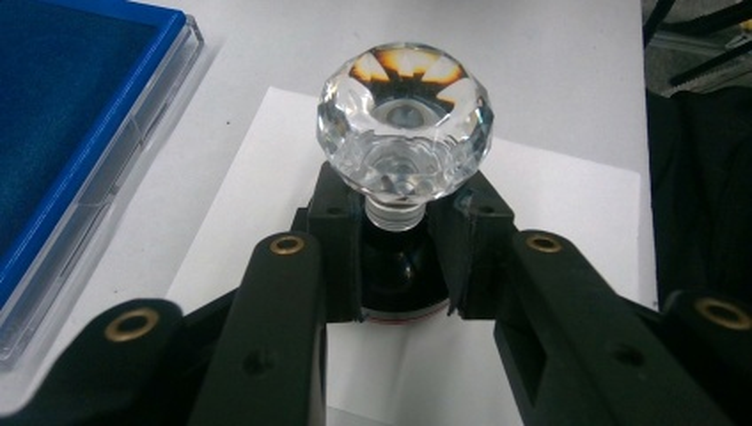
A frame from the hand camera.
- Edge to edge, how wide is the faceted crystal ball in centimetres? Number only.
= 3.5
- What's the z-distance of the faceted crystal ball from the camera in centimetres? Number only.
= 7.8
